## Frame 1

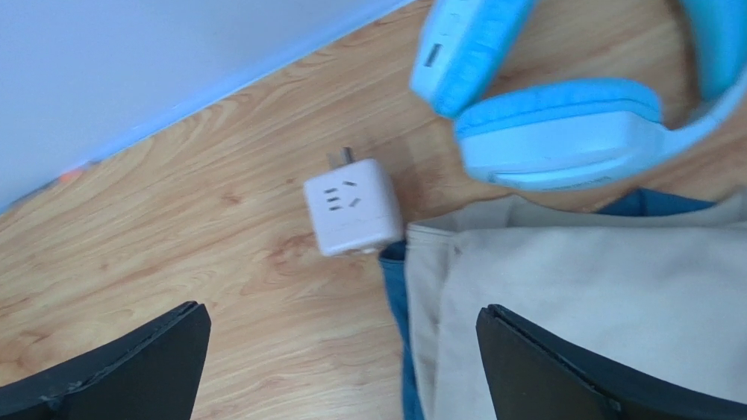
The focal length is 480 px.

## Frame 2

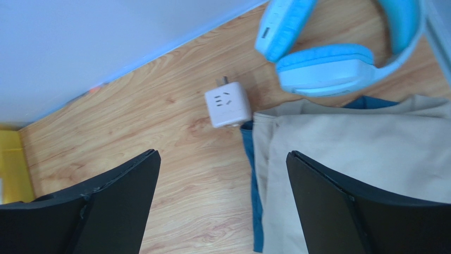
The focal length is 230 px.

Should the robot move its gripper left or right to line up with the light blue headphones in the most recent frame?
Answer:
right
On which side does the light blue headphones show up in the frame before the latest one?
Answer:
right
